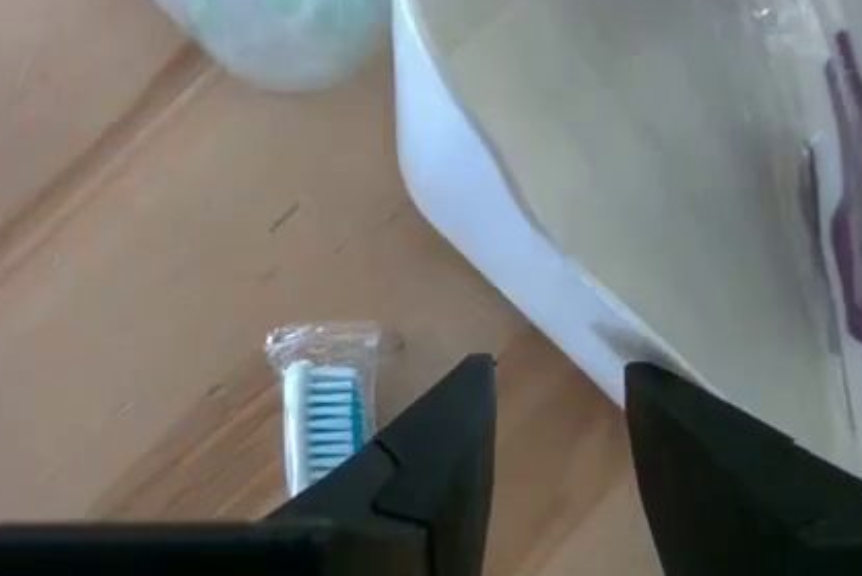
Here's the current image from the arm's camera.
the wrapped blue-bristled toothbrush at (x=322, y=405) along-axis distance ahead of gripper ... 29 mm
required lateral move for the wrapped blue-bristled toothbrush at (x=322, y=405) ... left
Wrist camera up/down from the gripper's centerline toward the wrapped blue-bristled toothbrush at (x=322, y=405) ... down
